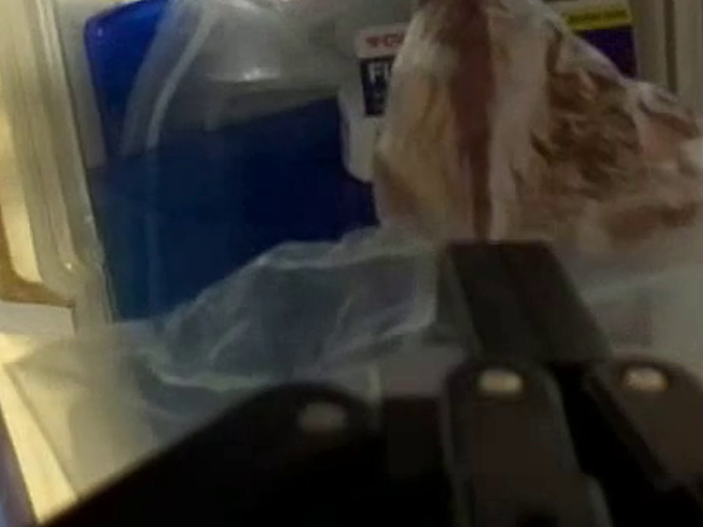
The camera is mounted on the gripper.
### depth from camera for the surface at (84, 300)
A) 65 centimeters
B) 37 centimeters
B

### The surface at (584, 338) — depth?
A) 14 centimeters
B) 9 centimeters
A

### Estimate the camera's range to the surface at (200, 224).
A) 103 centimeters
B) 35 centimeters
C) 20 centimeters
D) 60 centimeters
B

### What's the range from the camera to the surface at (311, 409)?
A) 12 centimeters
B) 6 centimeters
A

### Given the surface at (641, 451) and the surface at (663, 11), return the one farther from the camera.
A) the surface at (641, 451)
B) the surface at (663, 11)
B

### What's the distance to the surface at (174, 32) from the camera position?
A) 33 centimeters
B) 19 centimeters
A

